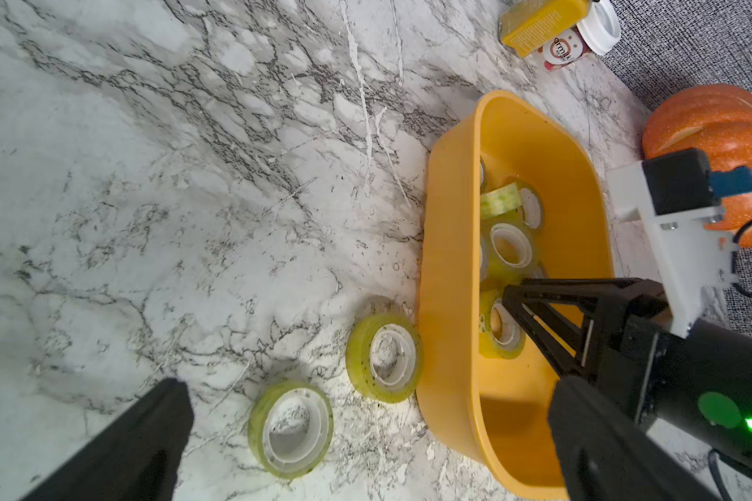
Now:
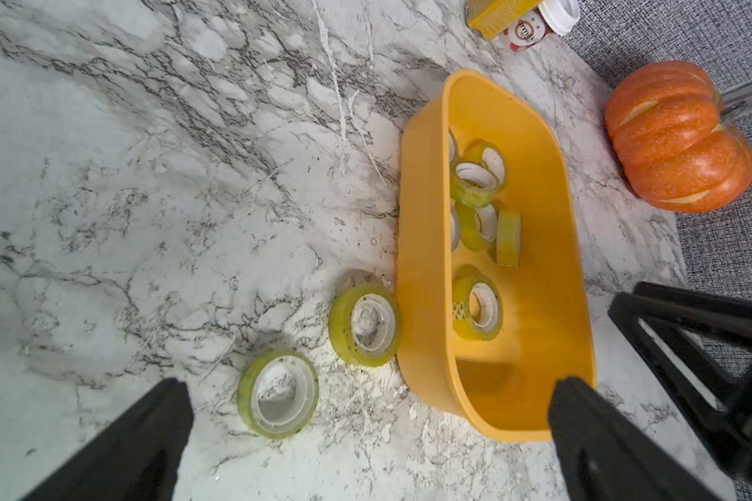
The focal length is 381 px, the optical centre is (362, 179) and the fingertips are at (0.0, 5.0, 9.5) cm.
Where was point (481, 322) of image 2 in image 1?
[508, 358]
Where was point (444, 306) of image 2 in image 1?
[470, 339]
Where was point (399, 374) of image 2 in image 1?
[418, 410]
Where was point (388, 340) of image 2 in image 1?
[408, 374]
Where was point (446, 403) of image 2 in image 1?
[467, 446]
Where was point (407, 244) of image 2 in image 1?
[430, 271]
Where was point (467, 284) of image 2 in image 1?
[494, 316]
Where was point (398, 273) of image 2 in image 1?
[421, 301]
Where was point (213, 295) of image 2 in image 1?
[228, 319]
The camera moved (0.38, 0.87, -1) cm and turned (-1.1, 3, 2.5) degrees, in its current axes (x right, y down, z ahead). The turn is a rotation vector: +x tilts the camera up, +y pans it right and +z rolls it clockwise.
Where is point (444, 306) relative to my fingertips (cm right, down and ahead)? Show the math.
Same point in image 1: (470, 339)
Lens distortion: small, but non-square pixels can throw off triangulation
Estimated depth ≈ 21.5 cm
Right of the camera ≈ 4.6 cm
Down from the camera ≈ 6.7 cm
Offset = (right, down, depth) − fingertips = (4.6, 6.7, 21.5) − (0.0, 5.0, 9.5) = (4.6, 1.7, 12.0) cm
Between the fingers? no
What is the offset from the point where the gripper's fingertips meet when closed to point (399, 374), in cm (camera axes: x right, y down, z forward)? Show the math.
Same point in image 1: (418, 410)
Lens distortion: small
With the camera's turn undone = (418, 410) rotated by (1.1, -3, -2.5) degrees = (407, 396)
Shift in y = 396 − 374 = 22 px
Pixels from centre = 396 − 179 = 217 px
Depth = (focal length × move down − pixels from centre × move ahead) / shift = (381 × 0.87 − 217 × (-1)) / 22 = (331.47 − (-217)) / 22 = 548.47 / 22 = 24.9 cm
Right of the camera ≈ 2.4 cm
Down from the camera ≈ 11.9 cm
Offset = (right, down, depth) − fingertips = (2.4, 11.9, 24.9) − (0.0, 5.0, 9.5) = (2.4, 6.9, 15.4) cm
Between the fingers? no
